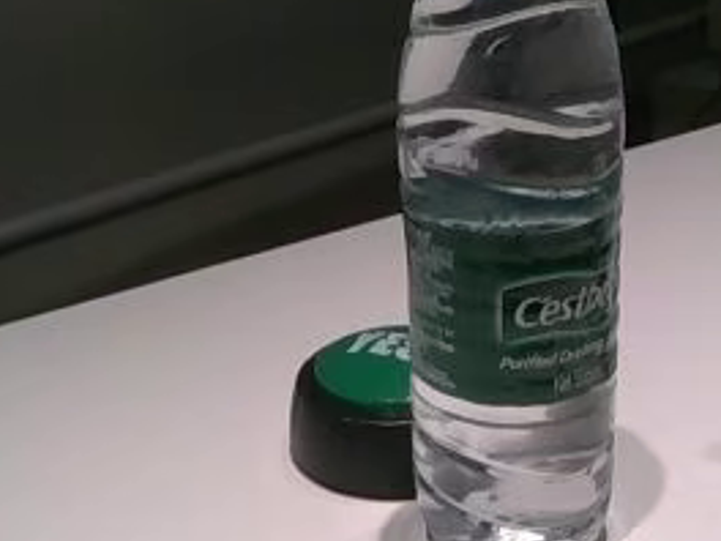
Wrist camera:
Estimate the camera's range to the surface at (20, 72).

90.7 centimeters

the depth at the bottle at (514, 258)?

29.0 centimeters

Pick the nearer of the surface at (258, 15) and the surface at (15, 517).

the surface at (15, 517)

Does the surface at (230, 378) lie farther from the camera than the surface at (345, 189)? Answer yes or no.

no

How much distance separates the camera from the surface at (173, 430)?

44.9 centimeters

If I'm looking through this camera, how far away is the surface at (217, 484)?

40.8 centimeters

